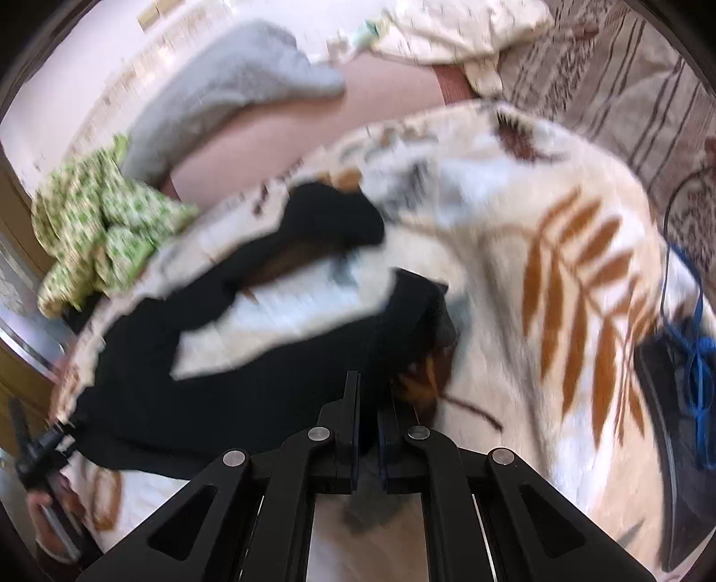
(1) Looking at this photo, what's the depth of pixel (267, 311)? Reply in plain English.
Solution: Along the camera's viewing axis, pixel (267, 311) is 237 mm out.
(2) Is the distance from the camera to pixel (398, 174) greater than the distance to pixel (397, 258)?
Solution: yes
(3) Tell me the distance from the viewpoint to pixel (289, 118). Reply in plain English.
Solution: Pixel (289, 118) lies at roughly 429 mm from the camera.
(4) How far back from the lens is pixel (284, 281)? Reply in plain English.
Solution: In camera coordinates, pixel (284, 281) has a depth of 258 mm.
